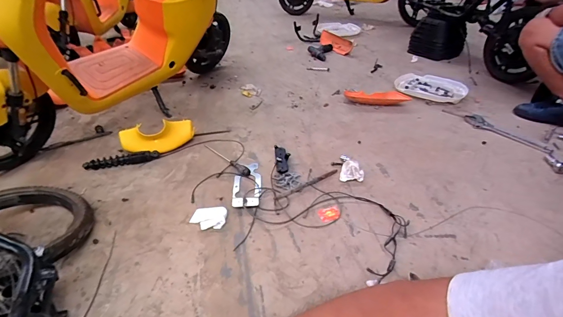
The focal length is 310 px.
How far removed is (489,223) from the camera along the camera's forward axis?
99.0 cm

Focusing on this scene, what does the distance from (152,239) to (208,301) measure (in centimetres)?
29.1

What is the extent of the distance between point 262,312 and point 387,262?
36.9 cm

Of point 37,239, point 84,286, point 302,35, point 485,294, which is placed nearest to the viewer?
point 485,294

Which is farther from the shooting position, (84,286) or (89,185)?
(89,185)

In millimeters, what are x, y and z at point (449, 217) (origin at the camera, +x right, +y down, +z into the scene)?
(544, 192, 1002)

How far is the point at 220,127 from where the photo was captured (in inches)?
57.28

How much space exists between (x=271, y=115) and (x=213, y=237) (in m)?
0.765

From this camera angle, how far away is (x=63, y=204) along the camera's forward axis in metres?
1.021

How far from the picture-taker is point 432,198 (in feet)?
3.531

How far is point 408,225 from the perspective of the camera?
38.02 inches

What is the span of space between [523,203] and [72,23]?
8.138 ft

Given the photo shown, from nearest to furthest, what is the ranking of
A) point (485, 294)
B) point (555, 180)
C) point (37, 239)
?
point (485, 294)
point (37, 239)
point (555, 180)

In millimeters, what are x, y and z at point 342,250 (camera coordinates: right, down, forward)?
(179, 269, 908)

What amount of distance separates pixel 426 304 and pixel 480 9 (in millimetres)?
2358

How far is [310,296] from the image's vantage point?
0.803 meters

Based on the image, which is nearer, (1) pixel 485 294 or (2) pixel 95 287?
(1) pixel 485 294

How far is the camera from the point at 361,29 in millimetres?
2675

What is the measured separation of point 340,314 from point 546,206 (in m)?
1.155

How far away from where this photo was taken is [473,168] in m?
1.196

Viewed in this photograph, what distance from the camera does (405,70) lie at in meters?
2.062

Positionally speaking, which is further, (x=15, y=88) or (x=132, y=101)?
(x=132, y=101)

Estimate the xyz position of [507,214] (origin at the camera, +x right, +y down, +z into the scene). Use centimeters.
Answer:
(74.7, 18.3, 101.8)
